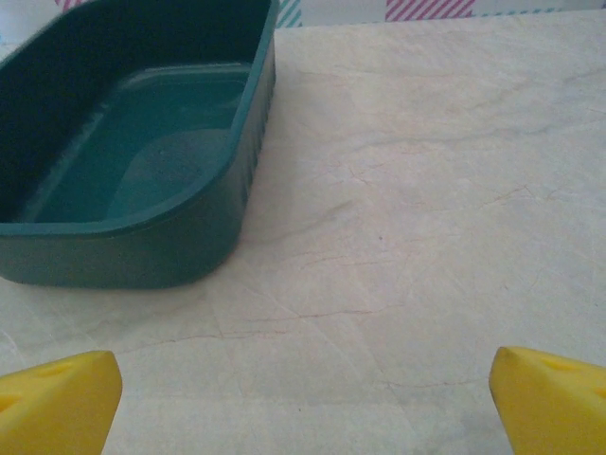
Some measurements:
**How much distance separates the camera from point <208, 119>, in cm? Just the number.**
27.9

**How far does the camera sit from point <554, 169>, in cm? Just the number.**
22.0

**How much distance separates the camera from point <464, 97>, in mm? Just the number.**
274

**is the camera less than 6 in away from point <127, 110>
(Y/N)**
N.

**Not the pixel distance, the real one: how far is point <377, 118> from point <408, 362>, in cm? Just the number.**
17.6

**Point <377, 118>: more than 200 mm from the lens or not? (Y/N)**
Y.

